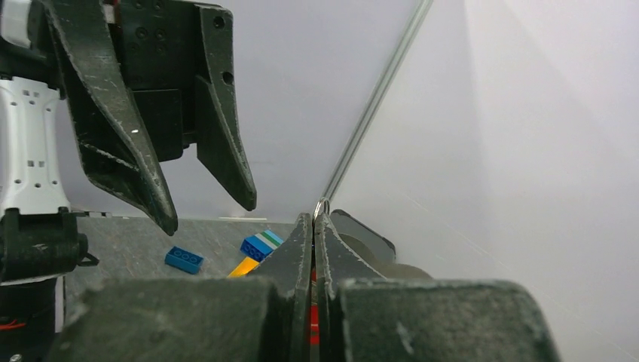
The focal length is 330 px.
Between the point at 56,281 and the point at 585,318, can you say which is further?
the point at 585,318

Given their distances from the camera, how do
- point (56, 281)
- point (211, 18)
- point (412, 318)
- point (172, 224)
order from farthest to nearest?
1. point (56, 281)
2. point (211, 18)
3. point (172, 224)
4. point (412, 318)

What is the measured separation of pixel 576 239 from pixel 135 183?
0.77 meters

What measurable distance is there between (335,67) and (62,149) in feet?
2.14

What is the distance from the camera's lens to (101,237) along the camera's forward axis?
602mm

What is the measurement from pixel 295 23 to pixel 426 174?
1.674ft

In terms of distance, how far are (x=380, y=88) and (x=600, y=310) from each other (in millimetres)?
738

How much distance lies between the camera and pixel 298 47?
0.80 m

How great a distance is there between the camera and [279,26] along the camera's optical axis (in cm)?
74.6

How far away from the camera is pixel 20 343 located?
0.38 metres

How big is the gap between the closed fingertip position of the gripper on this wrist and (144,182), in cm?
8.6

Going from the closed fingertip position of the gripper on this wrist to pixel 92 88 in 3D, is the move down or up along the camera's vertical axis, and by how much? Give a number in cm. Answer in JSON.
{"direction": "up", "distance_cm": 6.0}

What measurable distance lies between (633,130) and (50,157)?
36.93 inches

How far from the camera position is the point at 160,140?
21.2 cm

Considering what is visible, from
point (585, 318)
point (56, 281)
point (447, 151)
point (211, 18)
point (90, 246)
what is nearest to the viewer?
point (211, 18)

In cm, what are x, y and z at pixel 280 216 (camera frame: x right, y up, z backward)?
(-12.1, -11.0, -105.6)

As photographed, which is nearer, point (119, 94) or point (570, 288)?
point (119, 94)

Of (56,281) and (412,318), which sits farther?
(56,281)

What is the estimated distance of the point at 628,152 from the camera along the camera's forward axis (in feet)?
1.95

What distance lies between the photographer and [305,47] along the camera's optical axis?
810 millimetres

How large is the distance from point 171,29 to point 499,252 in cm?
77.5

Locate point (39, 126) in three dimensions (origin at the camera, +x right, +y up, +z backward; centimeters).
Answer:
(-35.5, 7.1, -41.1)

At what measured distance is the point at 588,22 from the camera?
2.169ft

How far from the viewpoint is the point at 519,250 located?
70.3 centimetres

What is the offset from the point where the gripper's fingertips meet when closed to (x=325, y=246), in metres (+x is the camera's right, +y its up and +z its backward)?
(0.004, -0.003, 0.048)

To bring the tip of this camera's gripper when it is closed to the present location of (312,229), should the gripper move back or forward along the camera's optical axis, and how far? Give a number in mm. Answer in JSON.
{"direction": "back", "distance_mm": 27}

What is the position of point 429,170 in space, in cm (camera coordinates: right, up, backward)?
(30.0, 3.2, -87.7)
